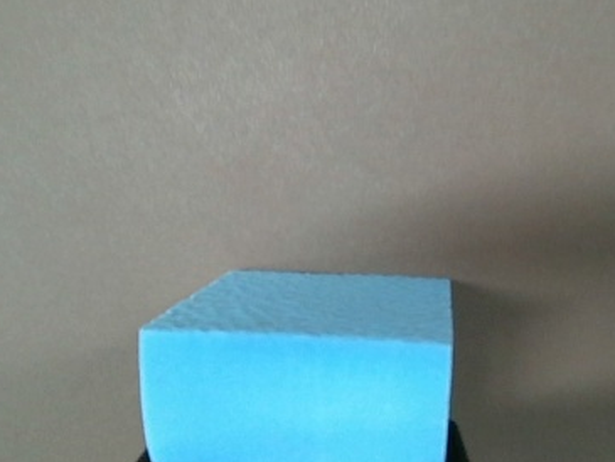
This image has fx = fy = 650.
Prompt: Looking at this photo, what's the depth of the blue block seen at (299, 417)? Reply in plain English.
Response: The image puts the blue block seen at (299, 417) at a depth of 12.4 cm.

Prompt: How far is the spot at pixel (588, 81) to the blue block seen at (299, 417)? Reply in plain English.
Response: The estimated distance from the blue block seen at (299, 417) to the spot at pixel (588, 81) is 10.8 cm.

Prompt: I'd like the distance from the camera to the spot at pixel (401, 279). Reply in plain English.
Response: From the viewpoint of this photo, the spot at pixel (401, 279) is 17.4 cm away.

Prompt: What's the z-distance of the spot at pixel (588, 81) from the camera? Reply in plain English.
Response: The estimated depth of the spot at pixel (588, 81) from the camera is 15.8 cm.

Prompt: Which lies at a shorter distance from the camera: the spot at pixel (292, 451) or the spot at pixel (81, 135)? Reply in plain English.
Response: Between the spot at pixel (292, 451) and the spot at pixel (81, 135), the lens is nearest to the spot at pixel (292, 451).

